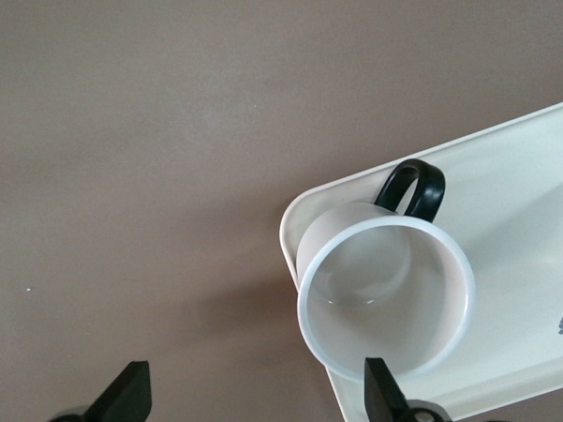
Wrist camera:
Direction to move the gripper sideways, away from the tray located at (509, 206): left.
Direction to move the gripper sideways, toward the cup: right.
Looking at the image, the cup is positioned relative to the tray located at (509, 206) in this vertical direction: down.
